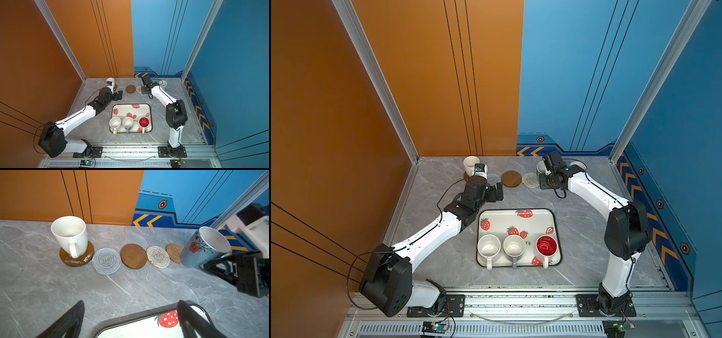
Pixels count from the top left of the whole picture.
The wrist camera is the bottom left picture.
Give the lateral move that would center the gripper on the light blue flowered cup located at x=203, y=248.
Right: 18 cm
Give the lateral move that would center the gripper on the cream spiral located at x=157, y=256.
Right: 12 cm
Give the lateral move that would center the gripper on the tan rattan coaster located at x=174, y=253.
Right: 21 cm
Give the lateral move that would center the gripper on the grey spiral located at x=107, y=261.
Left: 8 cm
Is the grey spiral located at x=107, y=261 still farther away than 10 cm along the line the tool tip is pointing?
Yes
From the tips of the fingers, how far forward along the approach axis is the tan rattan coaster located at x=174, y=253?
33 cm
